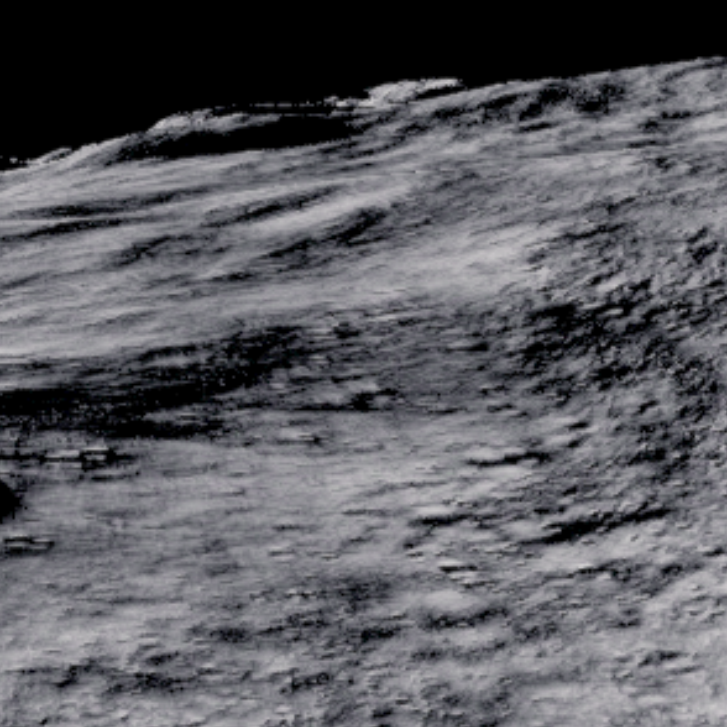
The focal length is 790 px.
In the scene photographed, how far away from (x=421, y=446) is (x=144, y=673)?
1384 cm

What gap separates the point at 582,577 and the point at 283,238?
5120cm

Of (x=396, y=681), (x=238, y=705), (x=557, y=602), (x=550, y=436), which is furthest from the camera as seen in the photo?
(x=550, y=436)

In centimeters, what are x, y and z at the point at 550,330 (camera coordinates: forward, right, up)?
(3608, 770, 164)

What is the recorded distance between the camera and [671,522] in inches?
768

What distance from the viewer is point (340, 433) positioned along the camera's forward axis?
24.8 metres

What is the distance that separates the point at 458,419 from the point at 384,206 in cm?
4965

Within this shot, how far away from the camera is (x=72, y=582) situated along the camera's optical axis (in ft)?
45.5

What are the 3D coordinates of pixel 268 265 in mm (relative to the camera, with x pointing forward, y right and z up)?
(55358, -6958, 7001)

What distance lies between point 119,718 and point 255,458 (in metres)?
12.2

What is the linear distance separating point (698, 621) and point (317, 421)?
42.7 feet

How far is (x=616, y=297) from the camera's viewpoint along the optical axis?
40.1 meters

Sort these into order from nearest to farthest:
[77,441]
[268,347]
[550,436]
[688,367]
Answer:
[77,441] → [550,436] → [688,367] → [268,347]

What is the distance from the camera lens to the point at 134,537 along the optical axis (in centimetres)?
1619

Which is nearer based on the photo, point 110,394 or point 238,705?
point 238,705

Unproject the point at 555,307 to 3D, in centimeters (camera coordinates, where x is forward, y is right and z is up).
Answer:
(3933, 866, 283)

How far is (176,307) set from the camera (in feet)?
138

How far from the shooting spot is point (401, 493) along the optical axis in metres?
20.5

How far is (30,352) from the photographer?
3208 cm

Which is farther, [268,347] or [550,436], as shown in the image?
[268,347]

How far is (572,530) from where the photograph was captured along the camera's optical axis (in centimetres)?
1901

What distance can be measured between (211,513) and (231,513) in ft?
1.49

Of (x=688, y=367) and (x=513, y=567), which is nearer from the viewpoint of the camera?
(x=513, y=567)
